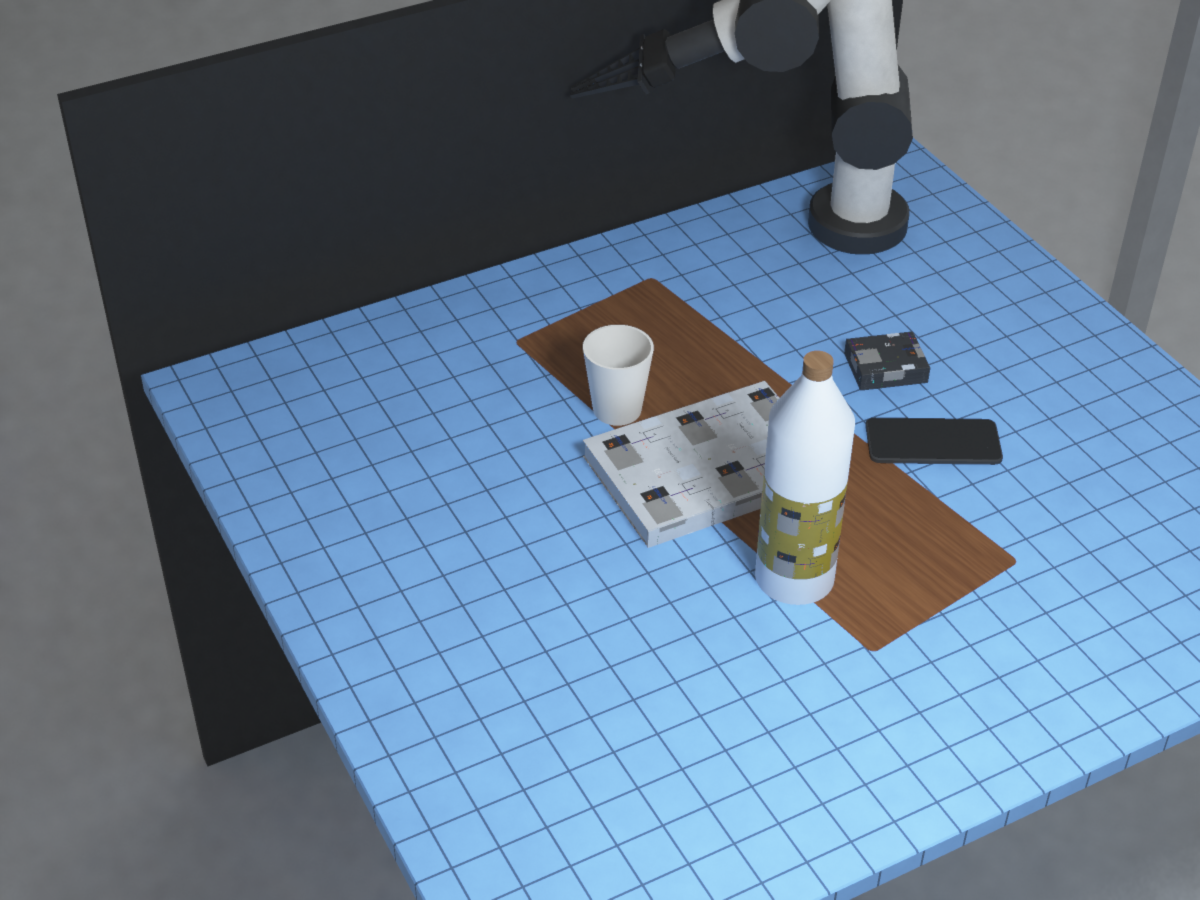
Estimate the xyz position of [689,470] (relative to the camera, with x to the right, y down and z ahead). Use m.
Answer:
(0.103, 0.024, 2.153)

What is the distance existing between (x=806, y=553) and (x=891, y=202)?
73.6 centimetres

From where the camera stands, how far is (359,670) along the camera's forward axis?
1.962 metres

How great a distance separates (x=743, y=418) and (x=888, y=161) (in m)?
0.439

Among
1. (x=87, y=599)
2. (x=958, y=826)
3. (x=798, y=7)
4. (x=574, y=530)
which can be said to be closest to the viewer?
(x=958, y=826)

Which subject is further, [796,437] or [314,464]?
[314,464]

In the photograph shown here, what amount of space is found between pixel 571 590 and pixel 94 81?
2.867 meters

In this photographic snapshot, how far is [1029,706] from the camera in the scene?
1.932 m

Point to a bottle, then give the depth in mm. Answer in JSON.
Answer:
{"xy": [804, 486], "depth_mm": 1915}

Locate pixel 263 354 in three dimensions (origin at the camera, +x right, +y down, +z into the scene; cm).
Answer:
(-42.4, -12.0, 234.6)

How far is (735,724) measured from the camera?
191.2cm

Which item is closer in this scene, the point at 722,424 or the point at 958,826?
the point at 958,826

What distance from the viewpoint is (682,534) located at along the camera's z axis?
211.0cm

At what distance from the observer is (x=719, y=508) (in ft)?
6.926

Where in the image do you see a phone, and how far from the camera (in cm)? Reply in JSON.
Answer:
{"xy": [933, 441], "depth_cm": 222.0}

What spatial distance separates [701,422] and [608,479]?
0.142 meters

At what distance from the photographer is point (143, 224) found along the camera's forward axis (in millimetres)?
2276

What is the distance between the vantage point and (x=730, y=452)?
217.6cm

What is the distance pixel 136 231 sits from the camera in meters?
2.277
